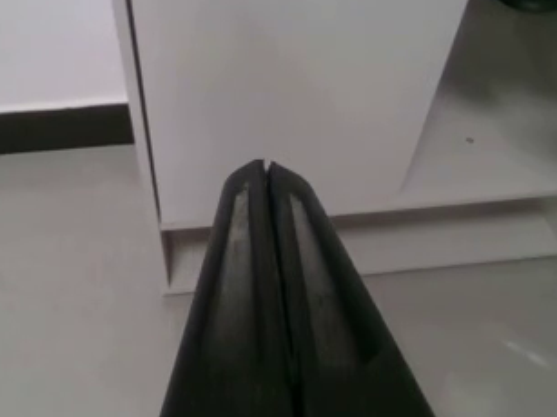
please estimate depth for the spot at pixel (4, 276) roughly 58.7 cm
distance from camera to the spot at pixel (180, 198)? roughly 47.0 cm
Depth estimate for the spot at pixel (240, 19), please. roughly 35.6 cm
Could you estimate how far the spot at pixel (517, 40) is from the camera? roughly 67.3 cm
Guess how far the spot at pixel (554, 330) is from the lens. roughly 62.7 cm
